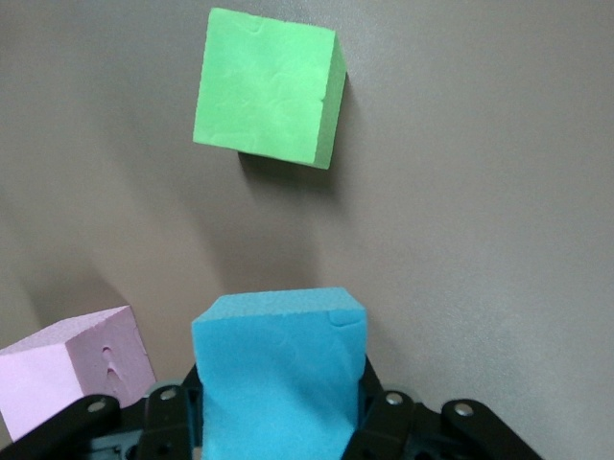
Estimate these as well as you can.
Of the green cube at (270,88) and the spot at (97,219), which has the smaller depth?
[1] the spot at (97,219)
[2] the green cube at (270,88)
Answer: [2] the green cube at (270,88)
When you look at this photo, can you tell me which of the two, the spot at (103,57) or the spot at (297,87), is positioned farther away from the camera that took it?
[1] the spot at (297,87)
[2] the spot at (103,57)
Answer: [2] the spot at (103,57)
please estimate depth for the spot at (16,371)
[1] 45.7cm
[2] 10.0cm
[3] 4.7cm
[4] 21.4cm
Answer: [4] 21.4cm
The spot at (305,343) vs the spot at (600,88): is the first one nearer the camera?
[1] No
[2] Yes
Answer: [2] Yes
How far off is the spot at (311,175) from whoever took this picture?
[1] 39.8cm
[2] 23.2cm
Answer: [2] 23.2cm
How far is the spot at (600,88) to the green cube at (270,88)?
[1] 11.6cm
[2] 18.0cm
Answer: [2] 18.0cm
